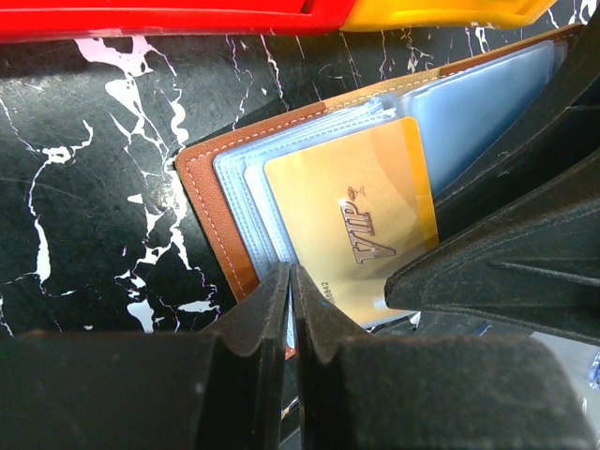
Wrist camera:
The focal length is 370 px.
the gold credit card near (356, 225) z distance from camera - 138 mm
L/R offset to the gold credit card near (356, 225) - right by 26 mm
